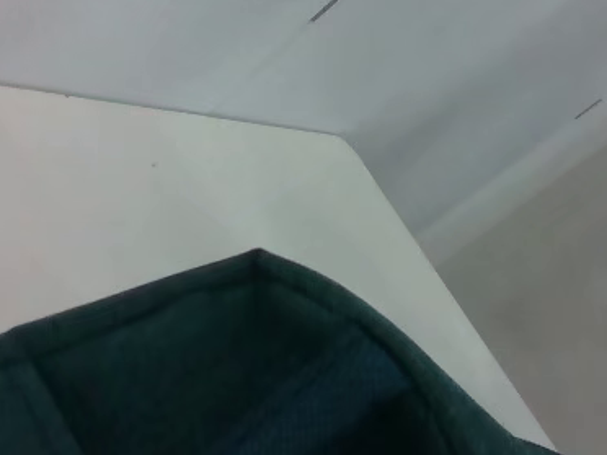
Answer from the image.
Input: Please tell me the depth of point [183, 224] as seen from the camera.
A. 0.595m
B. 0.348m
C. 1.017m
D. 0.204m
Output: A. 0.595m
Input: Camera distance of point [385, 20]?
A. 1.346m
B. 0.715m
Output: B. 0.715m
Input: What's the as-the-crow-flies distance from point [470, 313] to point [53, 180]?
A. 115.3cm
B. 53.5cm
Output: A. 115.3cm
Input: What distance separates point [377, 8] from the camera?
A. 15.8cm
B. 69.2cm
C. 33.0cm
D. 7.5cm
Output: B. 69.2cm
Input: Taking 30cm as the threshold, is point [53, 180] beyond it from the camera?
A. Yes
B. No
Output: A. Yes
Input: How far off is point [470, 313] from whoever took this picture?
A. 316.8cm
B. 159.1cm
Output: B. 159.1cm
